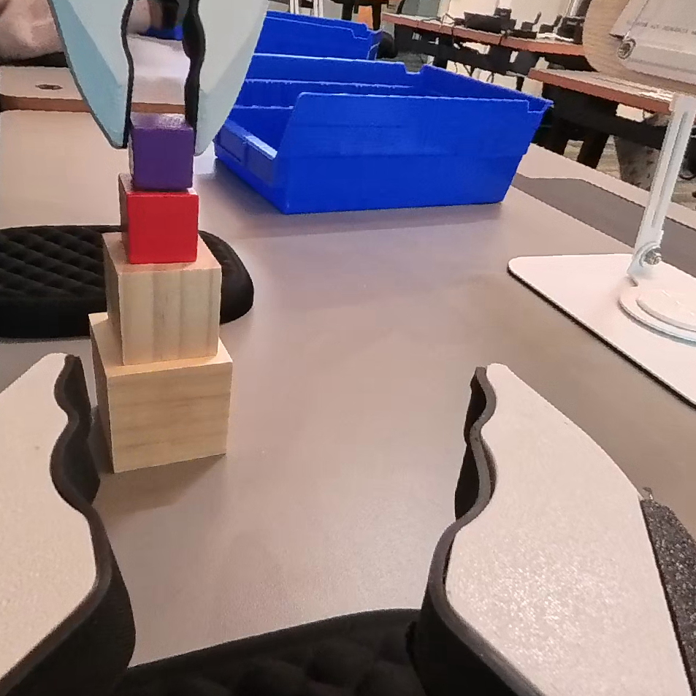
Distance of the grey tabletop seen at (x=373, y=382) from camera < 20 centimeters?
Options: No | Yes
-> No
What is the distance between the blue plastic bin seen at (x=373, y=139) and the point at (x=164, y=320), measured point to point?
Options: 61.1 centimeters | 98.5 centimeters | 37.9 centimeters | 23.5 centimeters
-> 37.9 centimeters
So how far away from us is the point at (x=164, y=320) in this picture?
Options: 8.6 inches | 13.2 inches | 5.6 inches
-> 8.6 inches
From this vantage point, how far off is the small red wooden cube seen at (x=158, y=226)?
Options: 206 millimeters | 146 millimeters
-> 206 millimeters
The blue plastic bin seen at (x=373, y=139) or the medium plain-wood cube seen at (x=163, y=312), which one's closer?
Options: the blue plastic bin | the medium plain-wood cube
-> the medium plain-wood cube
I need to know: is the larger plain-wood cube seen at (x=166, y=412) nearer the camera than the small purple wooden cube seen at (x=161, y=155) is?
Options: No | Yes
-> No
